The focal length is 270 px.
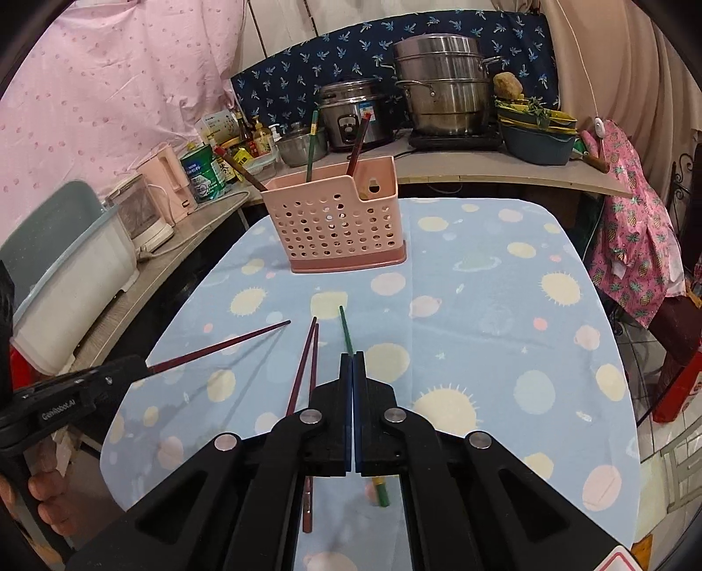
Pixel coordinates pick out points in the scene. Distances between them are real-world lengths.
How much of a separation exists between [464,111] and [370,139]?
34.4 cm

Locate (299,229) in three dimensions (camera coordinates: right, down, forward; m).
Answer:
(-0.078, -0.094, 0.379)

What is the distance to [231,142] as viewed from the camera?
3.273ft

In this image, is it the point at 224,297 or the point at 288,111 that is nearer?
the point at 224,297

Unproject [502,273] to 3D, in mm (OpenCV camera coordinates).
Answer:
(205, -30, 332)

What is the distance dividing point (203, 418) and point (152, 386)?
13.7 cm

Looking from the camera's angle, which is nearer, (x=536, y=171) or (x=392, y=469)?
(x=392, y=469)

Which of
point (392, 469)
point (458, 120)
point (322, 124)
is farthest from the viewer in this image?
point (322, 124)

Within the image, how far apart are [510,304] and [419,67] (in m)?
0.678

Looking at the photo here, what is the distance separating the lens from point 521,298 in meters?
0.296

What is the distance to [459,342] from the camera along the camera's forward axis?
0.275 metres

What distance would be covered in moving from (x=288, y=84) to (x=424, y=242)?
3.600 ft

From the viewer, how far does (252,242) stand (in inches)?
21.89

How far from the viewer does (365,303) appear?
34.8cm

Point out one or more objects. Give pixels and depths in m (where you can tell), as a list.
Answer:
- steel steamer pot [443, 84]: 0.535 m
- blue bowl [538, 143]: 0.478 m
- blue planet-print cloth [483, 308]: 0.299 m
- white bin [70, 286]
- rice cooker [351, 114]: 0.755 m
- holder [338, 220]: 0.358 m

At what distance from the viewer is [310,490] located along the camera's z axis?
7.57 inches

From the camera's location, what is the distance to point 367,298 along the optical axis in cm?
35.4

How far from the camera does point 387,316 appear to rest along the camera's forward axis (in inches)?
12.78
